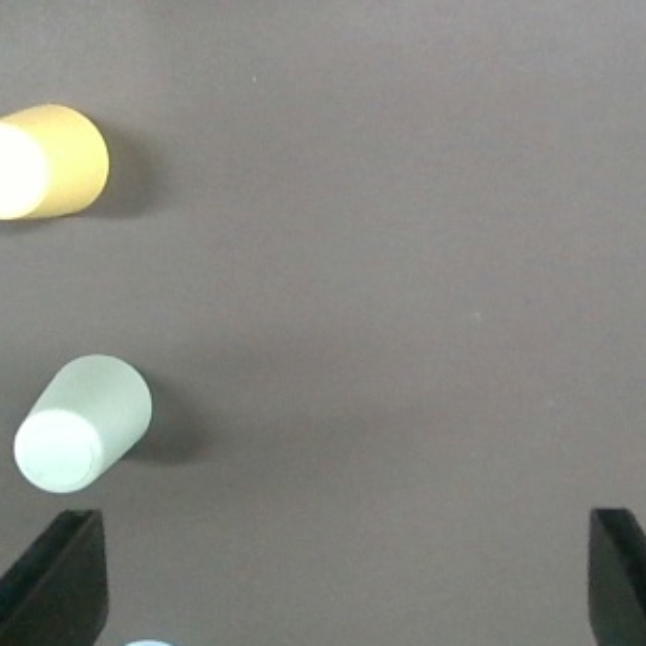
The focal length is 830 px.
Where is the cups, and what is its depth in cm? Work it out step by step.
Pixel: (84, 421)
Opposite edges: (45, 388), (116, 459)
Size in pixels = √((116 − 45)² + (459 − 388)²) = 100 px
Real size ≈ 6.6 cm
Depth = focal length × real size ÷ size in pixels = 830 × 6.6 ÷ 100 = 54.8 cm
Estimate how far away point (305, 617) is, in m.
0.630
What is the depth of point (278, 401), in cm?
59.9
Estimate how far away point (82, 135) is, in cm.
54.1
